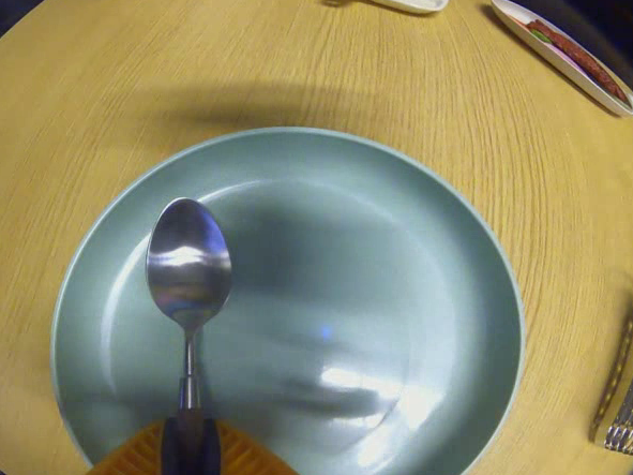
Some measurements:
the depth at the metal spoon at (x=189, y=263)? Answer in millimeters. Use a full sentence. The estimated depth of the metal spoon at (x=189, y=263) from the camera is 139 mm.
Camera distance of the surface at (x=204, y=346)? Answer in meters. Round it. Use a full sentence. Along the camera's viewing axis, the surface at (x=204, y=346) is 0.15 m out.
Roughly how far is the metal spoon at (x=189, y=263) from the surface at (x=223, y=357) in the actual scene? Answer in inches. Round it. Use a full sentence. A straight line from the metal spoon at (x=189, y=263) to the surface at (x=223, y=357) would be 2 in long.
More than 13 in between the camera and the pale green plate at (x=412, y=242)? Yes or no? no
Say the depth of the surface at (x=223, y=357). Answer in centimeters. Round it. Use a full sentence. Seen from the camera, the surface at (x=223, y=357) lies at a depth of 14 cm.
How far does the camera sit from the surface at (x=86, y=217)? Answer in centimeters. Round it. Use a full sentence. The z-distance from the camera to the surface at (x=86, y=217) is 17 cm.
